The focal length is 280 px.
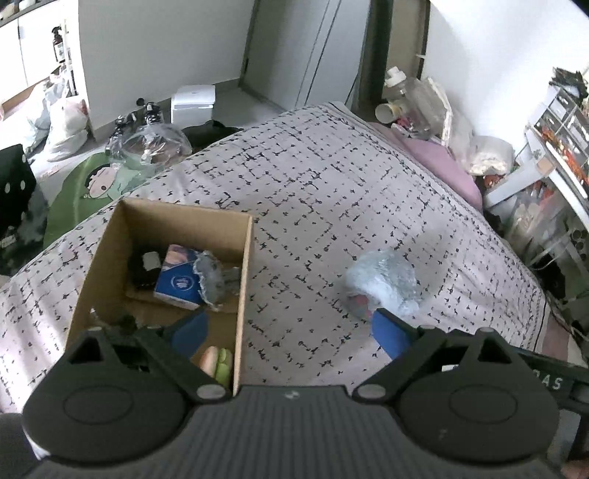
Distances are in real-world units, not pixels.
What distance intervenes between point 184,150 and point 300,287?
88.9cm

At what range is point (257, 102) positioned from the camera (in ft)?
4.648

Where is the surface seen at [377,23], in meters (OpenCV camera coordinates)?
(0.224, -0.581, 0.513)

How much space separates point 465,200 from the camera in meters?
0.563

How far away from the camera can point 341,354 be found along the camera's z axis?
11.93 inches

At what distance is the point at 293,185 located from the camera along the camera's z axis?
17.46 inches

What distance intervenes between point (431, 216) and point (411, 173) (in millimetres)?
107

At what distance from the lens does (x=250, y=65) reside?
1.345 metres

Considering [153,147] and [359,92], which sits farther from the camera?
[153,147]

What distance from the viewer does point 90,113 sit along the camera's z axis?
0.878 metres

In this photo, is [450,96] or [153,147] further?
[153,147]

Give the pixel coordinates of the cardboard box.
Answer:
(242, 258)

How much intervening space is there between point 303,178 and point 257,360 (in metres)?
0.302

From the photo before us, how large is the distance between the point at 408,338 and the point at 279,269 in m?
0.266

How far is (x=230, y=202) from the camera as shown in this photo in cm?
39.3

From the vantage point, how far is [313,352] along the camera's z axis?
0.303 m

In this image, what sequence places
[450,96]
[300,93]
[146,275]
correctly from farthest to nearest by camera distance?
[300,93]
[450,96]
[146,275]

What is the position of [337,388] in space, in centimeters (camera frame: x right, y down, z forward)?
(1.1, 3.5, 6.1)
